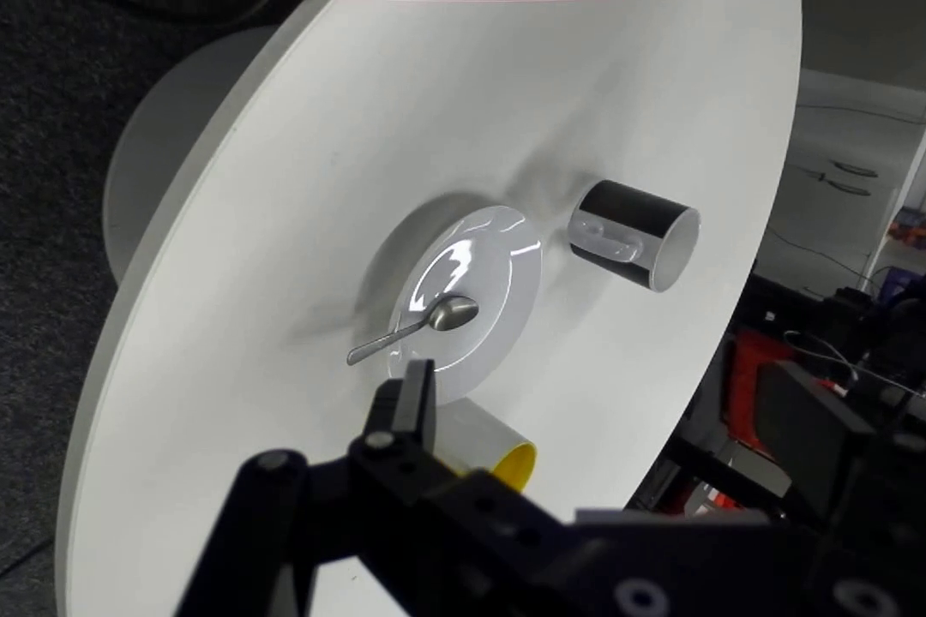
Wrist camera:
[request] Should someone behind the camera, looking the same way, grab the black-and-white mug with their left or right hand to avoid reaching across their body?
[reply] Right
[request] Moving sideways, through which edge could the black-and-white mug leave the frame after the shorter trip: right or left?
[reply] Right
